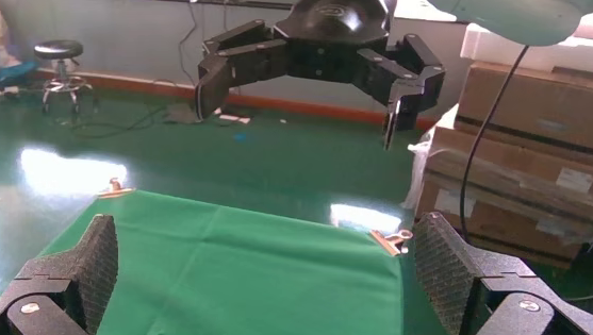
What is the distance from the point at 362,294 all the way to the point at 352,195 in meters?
2.028

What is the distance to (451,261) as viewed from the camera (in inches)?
5.32

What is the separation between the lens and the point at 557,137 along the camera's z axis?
6.960 feet

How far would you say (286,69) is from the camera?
379 mm

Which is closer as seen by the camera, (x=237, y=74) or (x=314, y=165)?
(x=237, y=74)

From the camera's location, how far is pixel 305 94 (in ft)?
12.179

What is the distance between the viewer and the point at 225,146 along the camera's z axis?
3155mm

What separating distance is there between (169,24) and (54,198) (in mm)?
1709

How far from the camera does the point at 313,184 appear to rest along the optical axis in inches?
110.87

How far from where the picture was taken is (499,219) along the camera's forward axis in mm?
2442

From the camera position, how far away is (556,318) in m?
0.110

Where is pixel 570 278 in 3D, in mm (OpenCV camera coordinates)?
(1322, 546, 2388)

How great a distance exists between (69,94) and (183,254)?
3442mm

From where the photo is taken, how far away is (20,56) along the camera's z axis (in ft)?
12.835

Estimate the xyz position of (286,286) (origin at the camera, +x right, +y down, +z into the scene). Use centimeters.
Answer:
(-1.6, 19.2, 73.7)

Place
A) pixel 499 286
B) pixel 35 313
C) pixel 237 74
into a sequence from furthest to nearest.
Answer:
1. pixel 237 74
2. pixel 499 286
3. pixel 35 313

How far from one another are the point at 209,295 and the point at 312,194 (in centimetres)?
203.5

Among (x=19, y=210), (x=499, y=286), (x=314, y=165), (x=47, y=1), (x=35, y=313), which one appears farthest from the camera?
(x=47, y=1)

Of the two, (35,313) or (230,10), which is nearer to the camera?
(35,313)

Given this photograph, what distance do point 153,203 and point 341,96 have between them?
2885mm

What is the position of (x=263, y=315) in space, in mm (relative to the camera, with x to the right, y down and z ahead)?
(-50, 221, 677)

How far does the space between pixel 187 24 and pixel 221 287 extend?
10.408ft

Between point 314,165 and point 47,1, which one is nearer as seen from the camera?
point 314,165
